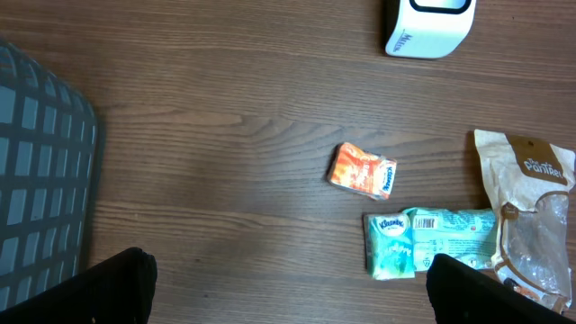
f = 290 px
Quick sanity check: is the orange box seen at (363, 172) closer than 4.9 inches to the end effector tips?
Answer:
no
Quick sanity check: is the brown pouch closer than 7.6 inches to the end effector tips?
Answer:
no
Quick sanity check: is the barcode label closer than 9.5 inches to the end effector tips?
Answer:
no
